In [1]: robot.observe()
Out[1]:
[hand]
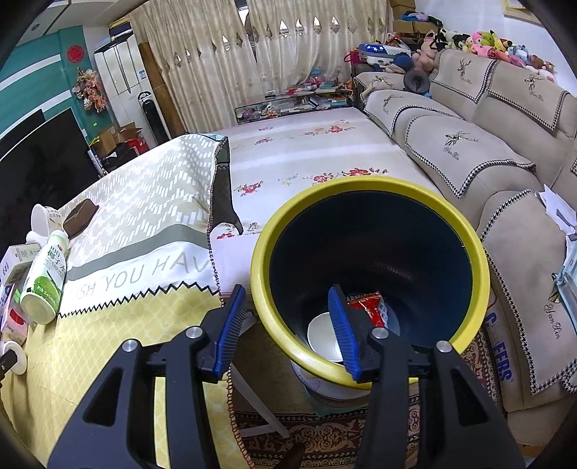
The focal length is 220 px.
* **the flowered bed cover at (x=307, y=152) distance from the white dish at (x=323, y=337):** 128 centimetres.
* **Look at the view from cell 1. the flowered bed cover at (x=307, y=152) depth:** 137 centimetres.
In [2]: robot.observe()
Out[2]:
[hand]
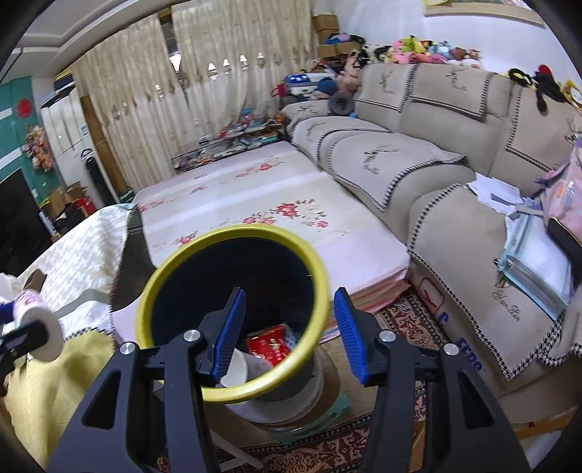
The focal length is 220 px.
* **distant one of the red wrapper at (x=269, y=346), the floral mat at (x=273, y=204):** The floral mat.
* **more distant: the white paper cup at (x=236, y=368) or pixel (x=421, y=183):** Pixel (x=421, y=183).
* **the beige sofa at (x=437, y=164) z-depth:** 77 centimetres.
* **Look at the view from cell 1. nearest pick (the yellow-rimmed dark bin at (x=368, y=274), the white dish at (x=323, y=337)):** The white dish.
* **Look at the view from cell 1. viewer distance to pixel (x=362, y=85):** 164 centimetres.
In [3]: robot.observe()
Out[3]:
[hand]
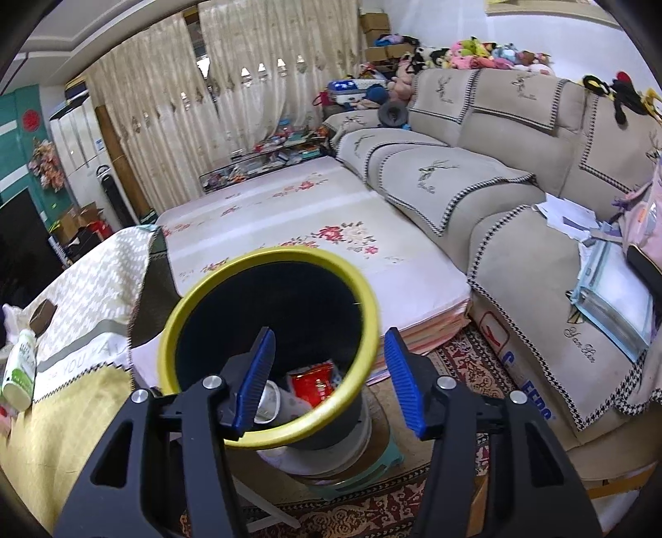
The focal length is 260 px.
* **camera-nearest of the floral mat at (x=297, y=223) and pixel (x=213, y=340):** Pixel (x=213, y=340).
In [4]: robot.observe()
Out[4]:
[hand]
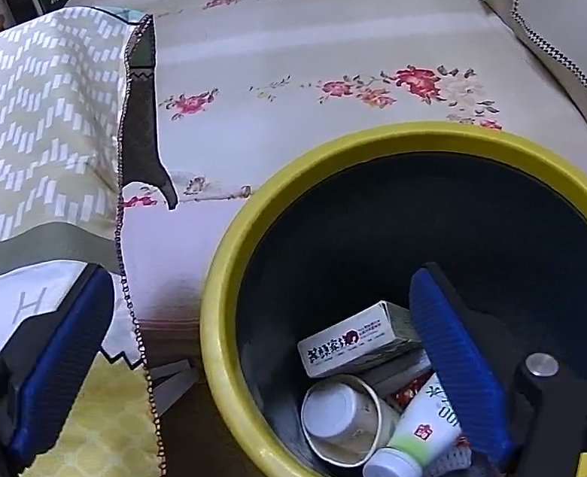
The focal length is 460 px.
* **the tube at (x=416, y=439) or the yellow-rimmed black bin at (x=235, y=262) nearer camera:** The yellow-rimmed black bin.
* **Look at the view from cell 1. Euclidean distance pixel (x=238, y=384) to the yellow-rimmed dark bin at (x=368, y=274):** 37 centimetres.
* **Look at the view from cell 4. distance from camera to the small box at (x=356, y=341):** 32 centimetres.
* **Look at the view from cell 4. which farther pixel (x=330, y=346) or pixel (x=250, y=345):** Pixel (x=330, y=346).
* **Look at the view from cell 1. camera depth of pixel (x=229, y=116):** 241 centimetres.
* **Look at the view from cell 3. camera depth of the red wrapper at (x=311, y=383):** 39 centimetres.
